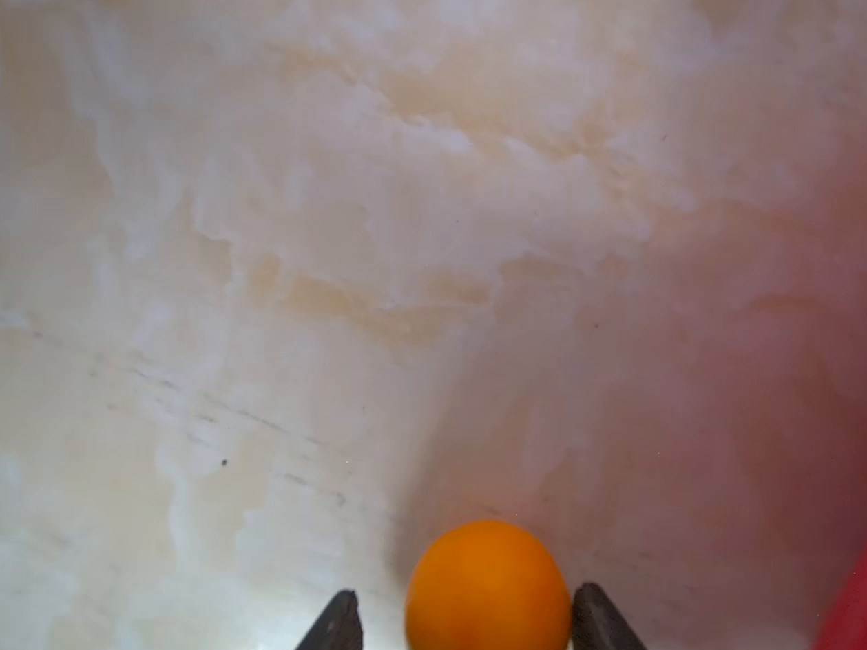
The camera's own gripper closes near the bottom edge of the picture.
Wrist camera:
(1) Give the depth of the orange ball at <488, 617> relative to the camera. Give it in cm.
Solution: 8.4
